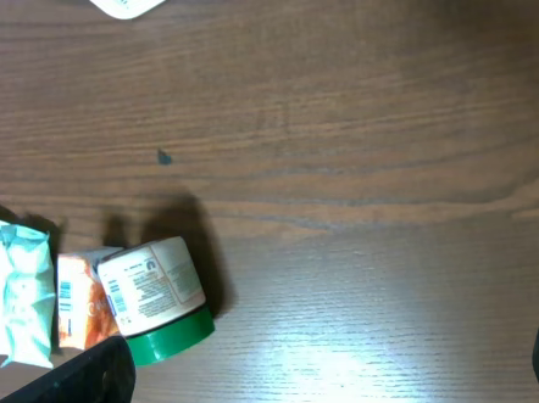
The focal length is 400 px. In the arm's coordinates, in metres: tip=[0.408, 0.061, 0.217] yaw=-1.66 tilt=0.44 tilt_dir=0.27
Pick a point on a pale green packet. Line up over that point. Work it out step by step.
Pale green packet: pixel (14, 294)
Where the gripper would land: (370, 257)
Error right in the image ≈ -0.310 m
Error up in the image ≈ -0.039 m
Image right, in the arm's axes = (cos(yaw), sin(yaw)) = (cos(-1.66), sin(-1.66)) = (-0.089, -0.996)
Image up, in the arm's axes = (-sin(yaw), cos(yaw)) = (0.996, -0.089)
Move = error right × image right + error up × image up = -0.310 × (-0.089, -0.996) + (-0.039) × (0.996, -0.089) = (-0.011, 0.312) m
Target = tip + move = (0.408, 0.061) + (-0.011, 0.312) = (0.397, 0.373) m
Distance to move = √((-0.011)² + 0.312²) = 0.312 m
Lined up before moving (within 0.02 m)? 0.312 ≥ 0.02, so no
